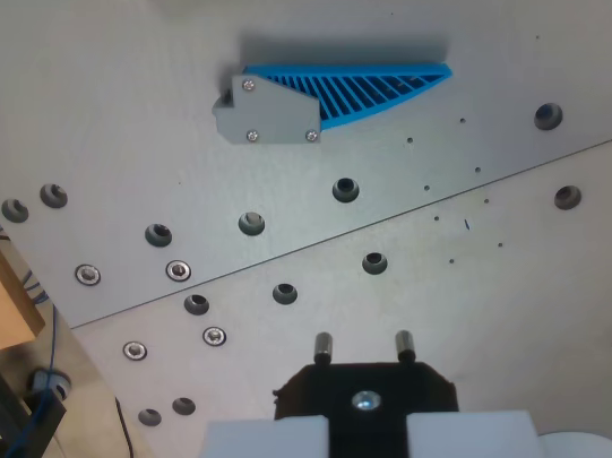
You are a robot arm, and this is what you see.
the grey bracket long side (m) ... 0.06
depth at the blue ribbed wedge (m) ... 0.41
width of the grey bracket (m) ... 0.04
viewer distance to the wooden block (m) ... 0.51
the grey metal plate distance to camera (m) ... 0.52
